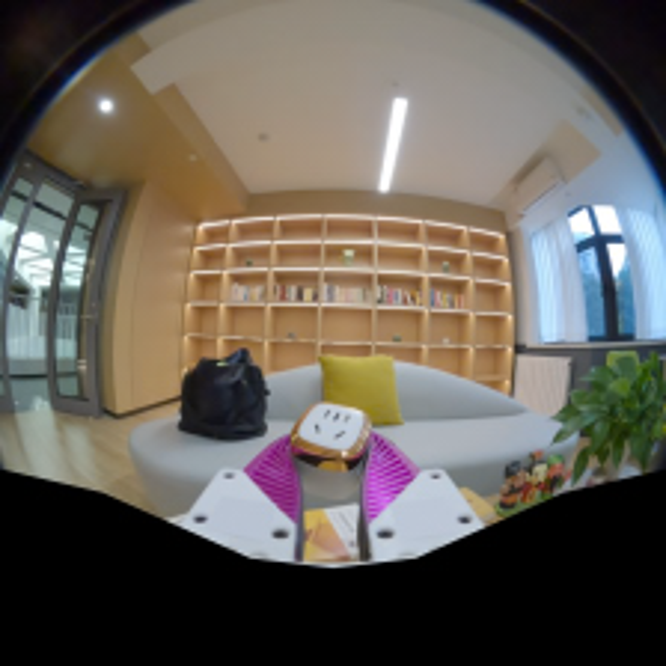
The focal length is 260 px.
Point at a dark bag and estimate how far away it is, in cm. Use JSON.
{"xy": [221, 399], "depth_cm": 86.7}
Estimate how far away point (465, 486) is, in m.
0.726
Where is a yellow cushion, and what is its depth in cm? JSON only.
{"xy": [361, 382], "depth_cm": 126.7}
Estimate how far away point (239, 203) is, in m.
2.436
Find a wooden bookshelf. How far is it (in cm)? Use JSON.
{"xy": [286, 289], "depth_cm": 286.4}
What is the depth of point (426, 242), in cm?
263.6
